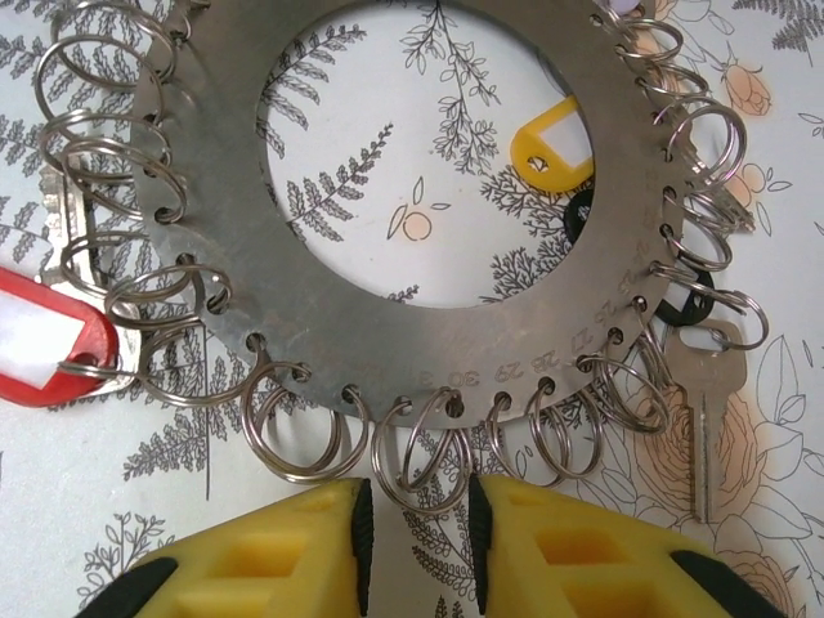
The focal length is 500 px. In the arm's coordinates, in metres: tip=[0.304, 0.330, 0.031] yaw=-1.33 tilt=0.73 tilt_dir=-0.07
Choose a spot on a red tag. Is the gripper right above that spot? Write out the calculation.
Red tag: at (46, 336)
Spot straight below the gripper: (403, 492)
Error right in the image ~ -0.072 m
Error up in the image ~ 0.031 m
Image right, in the arm's axes = (cos(yaw), sin(yaw)) = (cos(-1.33), sin(-1.33)) = (0.238, -0.971)
Image up, in the arm's axes = (-sin(yaw), cos(yaw)) = (0.971, 0.238)
Move = error right * image right + error up * image up = -0.072 * (0.238, -0.971) + 0.031 * (0.971, 0.238) = (0.013, 0.077) m
Target = tip + move = (0.304, 0.330) + (0.013, 0.077) = (0.317, 0.407) m
Distance to move = sqrt(0.013**2 + 0.077**2) = 0.078 m
Lined up (within 0.02 m)? 0.078 >= 0.02, so no
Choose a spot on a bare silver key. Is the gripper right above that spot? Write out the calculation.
Bare silver key: at (704, 411)
Spot straight below the gripper: (403, 492)
Error right in the image ~ 0.081 m
Error up in the image ~ 0.016 m
Image right, in the arm's axes = (cos(yaw), sin(yaw)) = (cos(-1.33), sin(-1.33)) = (0.238, -0.971)
Image up, in the arm's axes = (-sin(yaw), cos(yaw)) = (0.971, 0.238)
Move = error right * image right + error up * image up = 0.081 * (0.238, -0.971) + 0.016 * (0.971, 0.238) = (0.035, -0.075) m
Target = tip + move = (0.304, 0.330) + (0.035, -0.075) = (0.339, 0.255) m
Distance to move = sqrt(0.035**2 + (-0.075)**2) = 0.083 m
Lined up (within 0.02 m)? 0.083 >= 0.02, so no
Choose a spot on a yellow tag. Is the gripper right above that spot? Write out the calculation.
Yellow tag: at (552, 134)
Spot straight below the gripper: (403, 492)
Error right in the image ~ 0.043 m
Error up in the image ~ 0.091 m
Image right, in the arm's axes = (cos(yaw), sin(yaw)) = (cos(-1.33), sin(-1.33)) = (0.238, -0.971)
Image up, in the arm's axes = (-sin(yaw), cos(yaw)) = (0.971, 0.238)
Move = error right * image right + error up * image up = 0.043 * (0.238, -0.971) + 0.091 * (0.971, 0.238) = (0.099, -0.020) m
Target = tip + move = (0.304, 0.330) + (0.099, -0.020) = (0.403, 0.310) m
Distance to move = sqrt(0.099**2 + (-0.020)**2) = 0.101 m
Lined up (within 0.02 m)? 0.101 >= 0.02, so no
